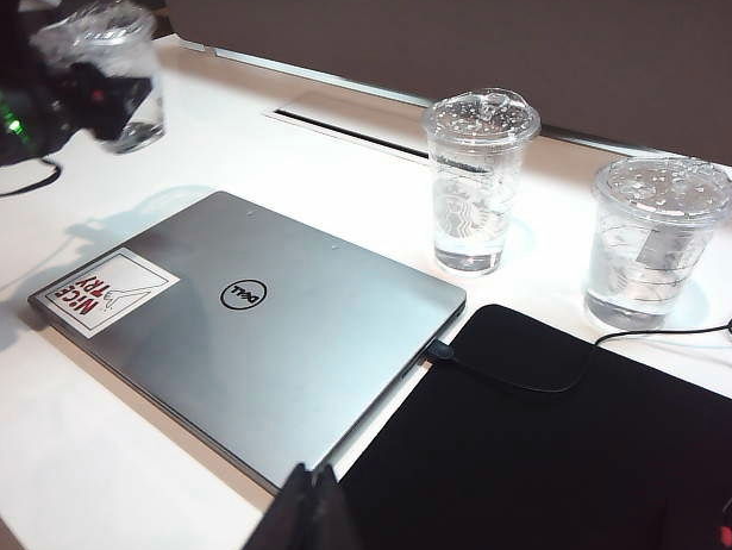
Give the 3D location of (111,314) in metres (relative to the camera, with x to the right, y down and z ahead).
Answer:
(-0.216, 0.034, 0.461)

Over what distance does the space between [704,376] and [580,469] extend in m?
0.142

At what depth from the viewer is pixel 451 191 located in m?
0.456

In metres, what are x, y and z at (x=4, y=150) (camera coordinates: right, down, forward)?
(-0.256, -0.088, 0.386)

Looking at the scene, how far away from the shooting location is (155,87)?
467 mm

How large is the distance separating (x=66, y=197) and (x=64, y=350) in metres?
0.284

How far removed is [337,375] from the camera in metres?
0.398

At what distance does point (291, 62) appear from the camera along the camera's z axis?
956 mm

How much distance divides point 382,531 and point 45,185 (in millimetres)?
609

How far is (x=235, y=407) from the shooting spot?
380 millimetres

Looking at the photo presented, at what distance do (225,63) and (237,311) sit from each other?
747mm

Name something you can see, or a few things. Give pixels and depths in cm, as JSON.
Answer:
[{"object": "coffee cup", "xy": [114, 66], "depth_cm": 41.7}, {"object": "laptop", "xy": [267, 339], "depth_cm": 42.9}]

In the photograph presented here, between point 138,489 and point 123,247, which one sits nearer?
point 138,489

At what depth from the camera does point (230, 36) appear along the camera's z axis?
1016mm

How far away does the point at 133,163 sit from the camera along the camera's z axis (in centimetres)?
72.4

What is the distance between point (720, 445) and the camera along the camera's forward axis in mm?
354

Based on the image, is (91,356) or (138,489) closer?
(138,489)

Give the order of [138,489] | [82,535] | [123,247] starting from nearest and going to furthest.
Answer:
[82,535], [138,489], [123,247]
